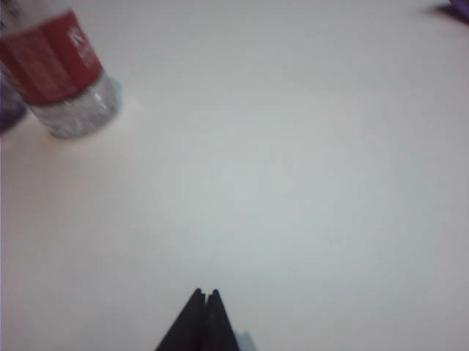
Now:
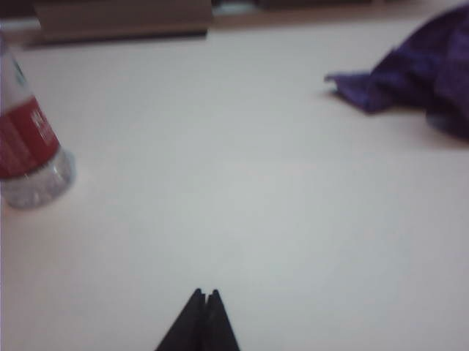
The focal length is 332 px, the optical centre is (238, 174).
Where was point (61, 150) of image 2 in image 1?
[105, 76]
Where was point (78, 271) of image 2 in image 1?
[120, 212]
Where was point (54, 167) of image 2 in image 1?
[97, 94]
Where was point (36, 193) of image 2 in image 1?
[78, 122]
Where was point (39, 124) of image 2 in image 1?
[79, 43]
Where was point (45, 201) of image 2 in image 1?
[88, 131]
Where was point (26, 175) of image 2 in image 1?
[66, 102]
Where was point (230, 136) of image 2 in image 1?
[298, 63]
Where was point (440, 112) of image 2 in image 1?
out of view
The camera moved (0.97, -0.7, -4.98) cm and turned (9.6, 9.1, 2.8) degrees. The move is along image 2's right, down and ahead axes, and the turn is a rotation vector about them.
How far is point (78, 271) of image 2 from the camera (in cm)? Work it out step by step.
In image 1: (120, 212)
Lens distortion: small
Corrected for the turn = (120, 212) rotated by (-9.6, -9.1, -2.8) degrees = (54, 283)
Disparity in x = 54 - 78 = -24 px
Pixels from centre = 54 - 238 = -184 px
Depth = (focal length · move right - pixels from centre · move ahead) / disparity = (332 · 0.97 - (-184) · (-4.98)) / (-24) = (322.04 - 916.32) / (-24) = -594.28 / (-24) = 24.8 cm
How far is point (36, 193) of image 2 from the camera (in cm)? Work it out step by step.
In image 1: (78, 122)
Lens distortion: small
Corrected for the turn = (78, 122) rotated by (-9.6, -9.1, -2.8) degrees = (8, 186)
Disparity in x = 8 - 36 = -28 px
Pixels from centre = 8 - 238 = -230 px
Depth = (focal length · move right - pixels from centre · move ahead) / disparity = (332 · 0.97 - (-230) · (-4.98)) / (-28) = (322.04 - 1145.4) / (-28) = -823.36 / (-28) = 29.4 cm
